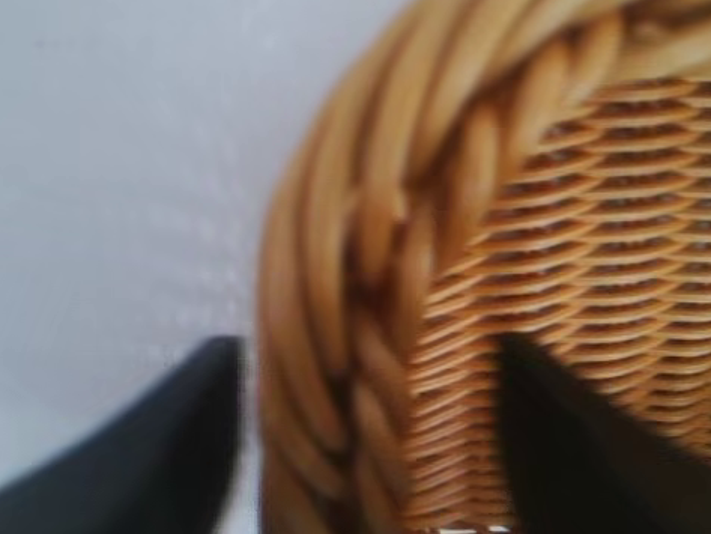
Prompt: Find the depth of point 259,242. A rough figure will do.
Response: About 17 centimeters

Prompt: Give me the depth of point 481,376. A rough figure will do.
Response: About 18 centimeters

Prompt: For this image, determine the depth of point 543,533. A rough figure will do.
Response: About 10 centimeters

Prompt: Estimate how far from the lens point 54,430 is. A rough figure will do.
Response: About 18 centimeters

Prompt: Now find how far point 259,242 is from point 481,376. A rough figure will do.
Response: About 6 centimeters

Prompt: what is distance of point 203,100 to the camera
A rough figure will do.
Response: About 16 centimeters

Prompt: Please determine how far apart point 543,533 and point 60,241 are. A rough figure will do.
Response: About 11 centimeters

